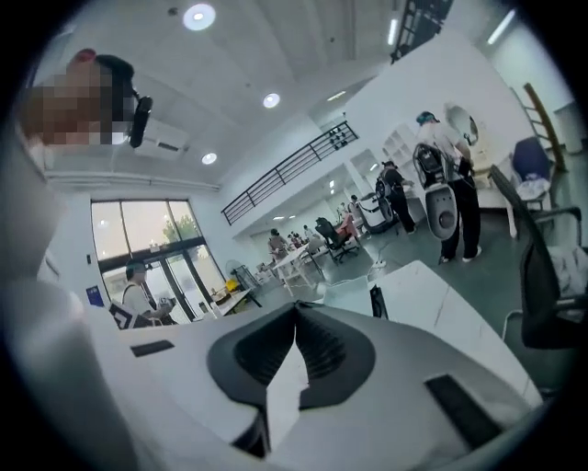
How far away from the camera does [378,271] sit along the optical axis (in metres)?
1.855

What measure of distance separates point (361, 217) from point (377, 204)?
65.2cm

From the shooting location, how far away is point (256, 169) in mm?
4875

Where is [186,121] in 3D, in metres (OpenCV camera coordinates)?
(-2.989, -3.059, 2.628)

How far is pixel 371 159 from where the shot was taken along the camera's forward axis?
3.918m

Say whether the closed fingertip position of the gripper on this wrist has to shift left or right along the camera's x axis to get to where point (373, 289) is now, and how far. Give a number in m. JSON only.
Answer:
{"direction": "right", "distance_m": 0.274}

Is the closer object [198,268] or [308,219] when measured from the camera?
[198,268]

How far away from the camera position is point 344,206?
5212 mm

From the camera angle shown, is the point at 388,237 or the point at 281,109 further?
the point at 281,109

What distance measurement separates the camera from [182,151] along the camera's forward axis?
3.324 metres

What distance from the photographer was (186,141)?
10.209 feet

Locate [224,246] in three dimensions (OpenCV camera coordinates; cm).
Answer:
(-270.1, 57.4, 498.4)

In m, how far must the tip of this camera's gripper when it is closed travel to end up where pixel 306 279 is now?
2.774

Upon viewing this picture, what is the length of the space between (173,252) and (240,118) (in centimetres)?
468.7

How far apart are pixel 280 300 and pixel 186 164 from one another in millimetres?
5286

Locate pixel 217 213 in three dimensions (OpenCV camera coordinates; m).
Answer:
(-3.267, -0.769, 5.372)

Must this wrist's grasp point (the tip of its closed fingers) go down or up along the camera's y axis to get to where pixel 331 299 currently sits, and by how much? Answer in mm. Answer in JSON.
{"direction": "down", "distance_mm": 193}

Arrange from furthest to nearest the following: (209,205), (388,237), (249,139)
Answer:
(209,205) > (249,139) > (388,237)

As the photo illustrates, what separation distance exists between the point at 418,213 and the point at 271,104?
4.958 meters

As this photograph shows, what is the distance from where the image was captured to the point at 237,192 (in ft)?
17.292

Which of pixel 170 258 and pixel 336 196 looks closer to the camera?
pixel 170 258

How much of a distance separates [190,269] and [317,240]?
403.1cm

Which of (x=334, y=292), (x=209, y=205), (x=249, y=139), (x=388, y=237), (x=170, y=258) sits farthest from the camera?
(x=209, y=205)

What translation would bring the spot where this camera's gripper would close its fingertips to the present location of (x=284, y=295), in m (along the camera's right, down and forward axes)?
(-0.228, 1.394, 2.868)

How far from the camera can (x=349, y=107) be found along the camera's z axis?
286.4cm

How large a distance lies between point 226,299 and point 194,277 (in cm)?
263.5

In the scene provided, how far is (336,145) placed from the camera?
12.969 feet
